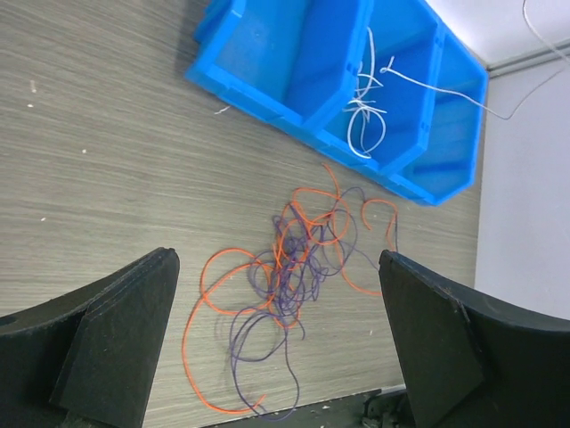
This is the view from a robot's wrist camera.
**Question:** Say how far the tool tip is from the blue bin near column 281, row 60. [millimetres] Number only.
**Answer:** 394

